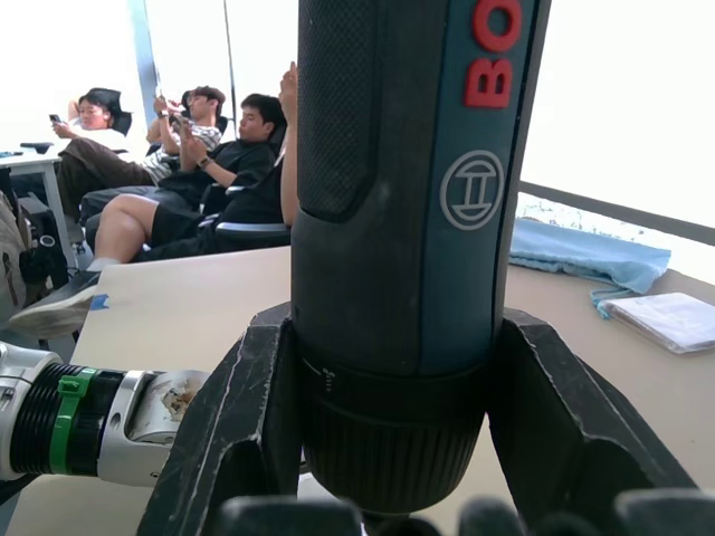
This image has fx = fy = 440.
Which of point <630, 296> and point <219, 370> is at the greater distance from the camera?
Point <630, 296>
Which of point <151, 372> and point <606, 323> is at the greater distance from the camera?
Point <606, 323>
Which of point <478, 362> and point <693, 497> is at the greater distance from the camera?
Point <478, 362>
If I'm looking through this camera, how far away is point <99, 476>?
0.245 m
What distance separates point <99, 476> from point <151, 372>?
0.061 m
